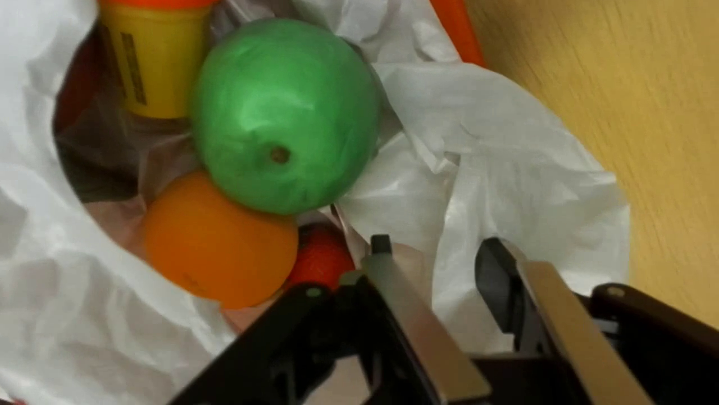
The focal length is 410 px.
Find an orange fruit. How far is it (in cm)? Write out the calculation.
Location: (221, 246)
Opposite edges: (149, 207), (286, 278)
Apparent span = √((286 − 149)² + (278 − 207)²) = 154 px
Real span ≈ 7.2 cm
Depth = focal length × real span ÷ apparent span = 410 × 7.2 ÷ 154 = 19.2 cm
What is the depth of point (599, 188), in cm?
16.8
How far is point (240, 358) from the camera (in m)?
0.089
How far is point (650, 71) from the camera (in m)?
0.242
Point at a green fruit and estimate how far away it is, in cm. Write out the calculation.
Location: (285, 104)
Opposite edges: (193, 101), (377, 132)
Apparent span = √((377 − 193)² + (132 − 101)²) = 187 px
Real span ≈ 7.2 cm
Depth = focal length × real span ÷ apparent span = 410 × 7.2 ÷ 187 = 15.8 cm
